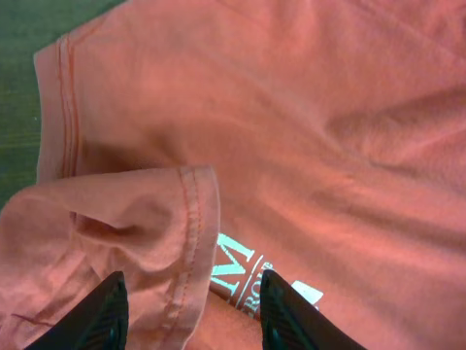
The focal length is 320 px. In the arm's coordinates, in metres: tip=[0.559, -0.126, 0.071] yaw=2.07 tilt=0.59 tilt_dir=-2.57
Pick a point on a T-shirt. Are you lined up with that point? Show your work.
T-shirt: pixel (332, 97)
Where the gripper would land: (197, 265)
Error right in the image ~ 0.071 m
Error up in the image ~ 0.085 m
Image right, in the arm's axes = (cos(yaw), sin(yaw)) = (cos(2.07), sin(2.07)) = (-0.479, 0.878)
Image up, in the arm's axes = (-sin(yaw), cos(yaw)) = (-0.878, -0.479)
Move = error right * image right + error up * image up = 0.071 * (-0.479, 0.878) + 0.085 * (-0.878, -0.479) = (-0.109, 0.022) m
New position = tip + move = (0.559, -0.126) + (-0.109, 0.022) = (0.450, -0.104) m
Length of the move = sqrt((-0.109)**2 + 0.022**2) = 0.111 m
Lined up (within 0.02 m)? 0.111 >= 0.02, so no
